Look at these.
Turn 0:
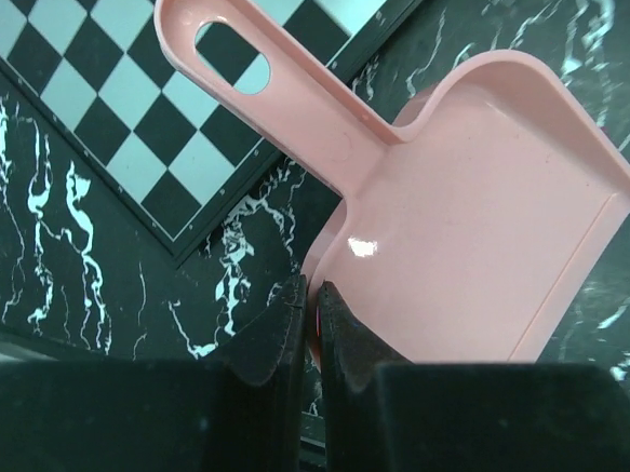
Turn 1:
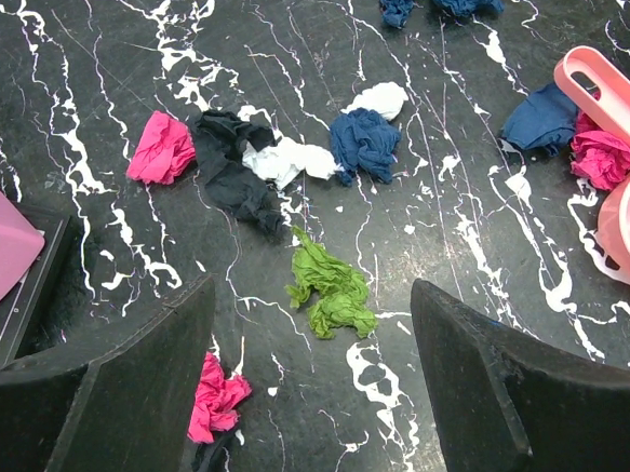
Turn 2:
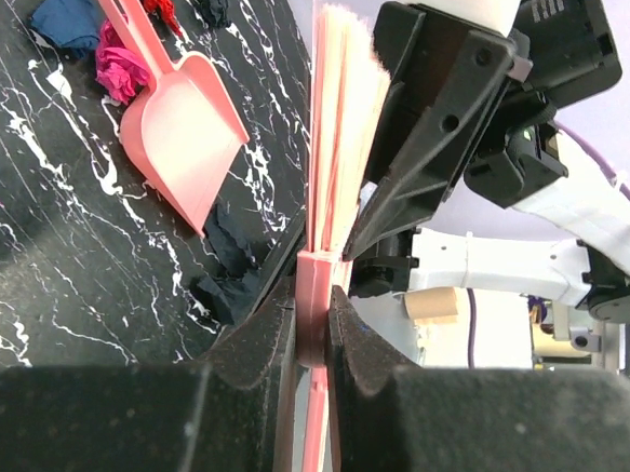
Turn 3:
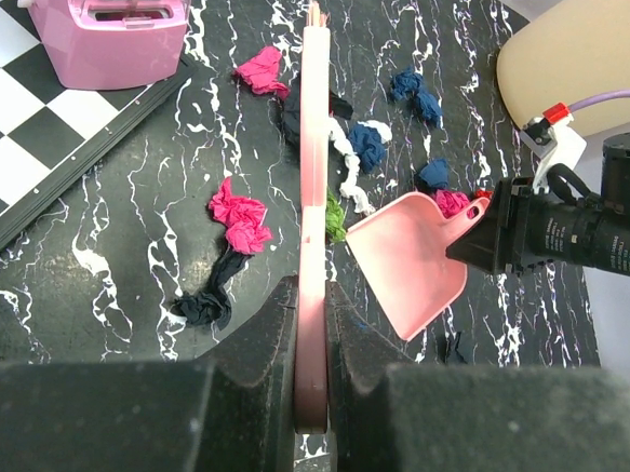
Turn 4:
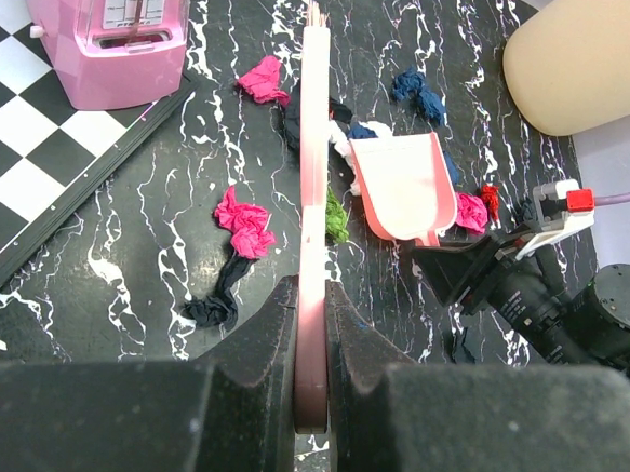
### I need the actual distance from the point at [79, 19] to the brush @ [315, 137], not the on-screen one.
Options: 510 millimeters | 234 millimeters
234 millimeters

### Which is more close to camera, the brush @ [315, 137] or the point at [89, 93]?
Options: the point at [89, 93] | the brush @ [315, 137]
the brush @ [315, 137]

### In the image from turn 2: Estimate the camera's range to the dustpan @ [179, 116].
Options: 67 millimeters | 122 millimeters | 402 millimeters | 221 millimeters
402 millimeters

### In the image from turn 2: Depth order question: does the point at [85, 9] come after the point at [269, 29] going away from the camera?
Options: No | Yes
No

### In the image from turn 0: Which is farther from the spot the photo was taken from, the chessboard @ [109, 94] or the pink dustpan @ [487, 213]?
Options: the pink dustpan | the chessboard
the chessboard

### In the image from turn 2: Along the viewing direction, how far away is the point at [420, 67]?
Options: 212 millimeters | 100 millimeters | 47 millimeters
212 millimeters

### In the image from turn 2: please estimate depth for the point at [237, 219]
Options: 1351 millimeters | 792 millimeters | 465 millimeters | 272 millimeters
465 millimeters

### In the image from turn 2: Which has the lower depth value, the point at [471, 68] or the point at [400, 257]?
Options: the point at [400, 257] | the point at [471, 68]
the point at [471, 68]

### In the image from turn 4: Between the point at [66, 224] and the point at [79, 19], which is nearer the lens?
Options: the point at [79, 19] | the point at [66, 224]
the point at [79, 19]

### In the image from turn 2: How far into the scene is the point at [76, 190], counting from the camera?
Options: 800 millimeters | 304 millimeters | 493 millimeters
304 millimeters

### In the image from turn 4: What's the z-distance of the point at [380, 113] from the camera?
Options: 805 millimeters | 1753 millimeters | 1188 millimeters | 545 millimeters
545 millimeters

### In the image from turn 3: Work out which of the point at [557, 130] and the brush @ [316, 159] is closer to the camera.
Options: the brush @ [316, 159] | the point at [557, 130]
the brush @ [316, 159]

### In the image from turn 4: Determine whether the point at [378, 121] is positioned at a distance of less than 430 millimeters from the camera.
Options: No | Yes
No

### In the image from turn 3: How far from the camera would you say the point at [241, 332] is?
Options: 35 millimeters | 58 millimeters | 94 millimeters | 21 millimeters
94 millimeters

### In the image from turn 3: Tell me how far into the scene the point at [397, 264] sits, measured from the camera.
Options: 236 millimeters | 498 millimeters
498 millimeters

